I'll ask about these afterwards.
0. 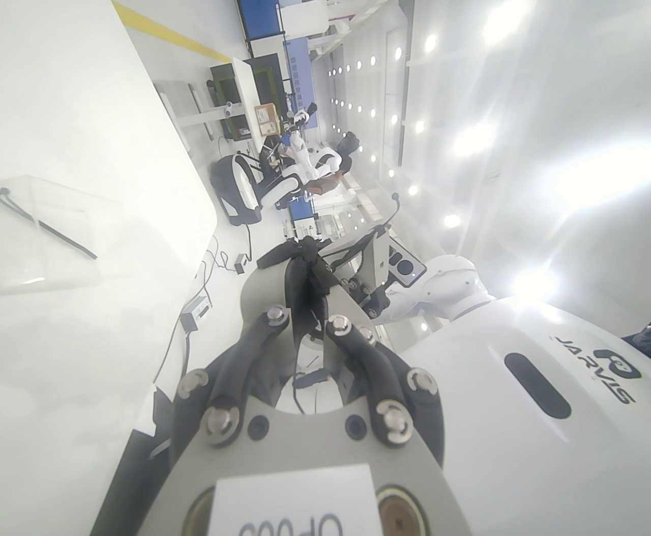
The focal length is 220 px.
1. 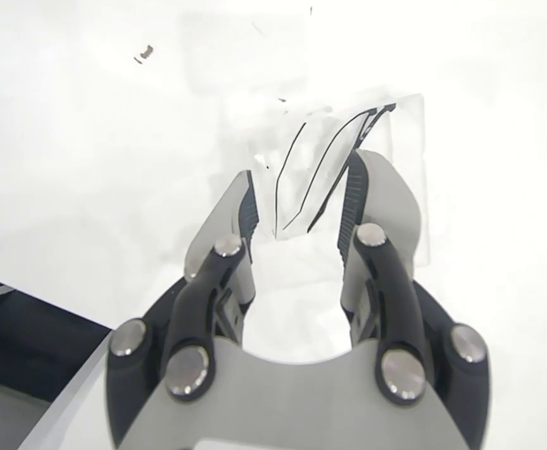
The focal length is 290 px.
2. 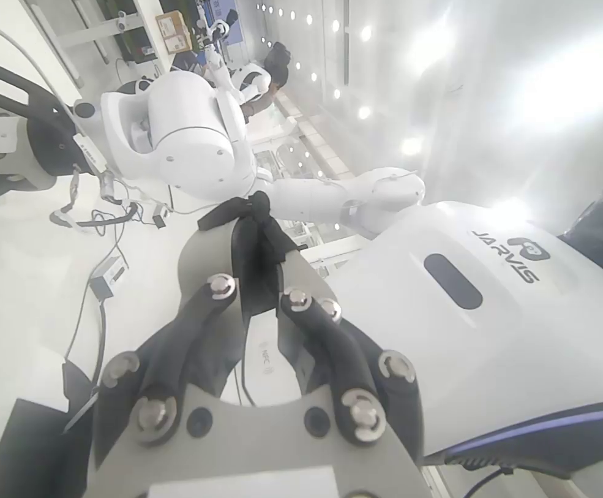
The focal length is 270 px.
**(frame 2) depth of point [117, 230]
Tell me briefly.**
I'd say 1.61 m.

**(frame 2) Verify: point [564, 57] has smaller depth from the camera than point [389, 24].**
yes

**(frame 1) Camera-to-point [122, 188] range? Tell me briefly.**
0.19 m from the camera.

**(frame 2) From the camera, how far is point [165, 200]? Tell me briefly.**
2.53 m.

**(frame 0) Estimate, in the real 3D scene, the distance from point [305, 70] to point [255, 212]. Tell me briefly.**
Looks like 5.10 m.

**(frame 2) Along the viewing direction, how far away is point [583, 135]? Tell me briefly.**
About 3.28 m.

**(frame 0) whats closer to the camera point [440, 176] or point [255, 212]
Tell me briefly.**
It looks like point [255, 212] is nearer.

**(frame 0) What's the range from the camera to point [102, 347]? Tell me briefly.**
I'd estimate 0.26 m.

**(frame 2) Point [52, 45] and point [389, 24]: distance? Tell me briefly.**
roughly 4.78 m

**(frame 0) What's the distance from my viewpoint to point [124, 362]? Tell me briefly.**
Around 0.28 m.

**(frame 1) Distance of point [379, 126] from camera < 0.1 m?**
no

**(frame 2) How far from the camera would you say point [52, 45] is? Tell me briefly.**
I'd estimate 1.31 m.

